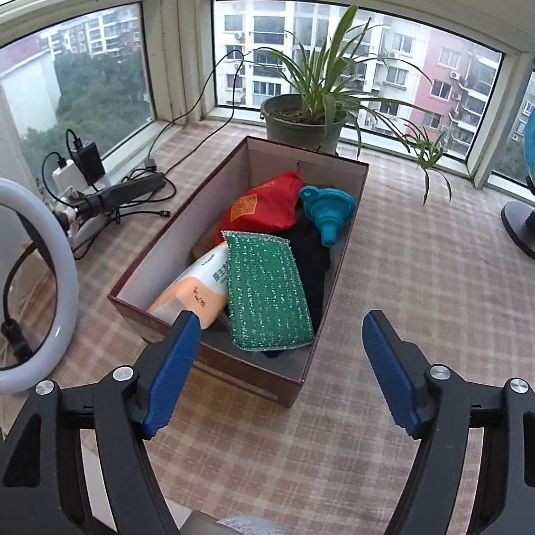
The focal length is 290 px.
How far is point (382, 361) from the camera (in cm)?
8.7
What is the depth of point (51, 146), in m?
0.367
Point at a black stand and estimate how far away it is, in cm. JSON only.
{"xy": [531, 236], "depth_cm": 42.9}
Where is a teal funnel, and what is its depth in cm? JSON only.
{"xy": [328, 213], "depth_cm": 32.6}
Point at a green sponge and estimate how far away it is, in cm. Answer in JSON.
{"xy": [266, 289], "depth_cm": 25.7}
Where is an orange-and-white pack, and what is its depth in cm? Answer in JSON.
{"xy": [193, 291], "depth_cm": 22.7}
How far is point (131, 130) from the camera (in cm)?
55.9
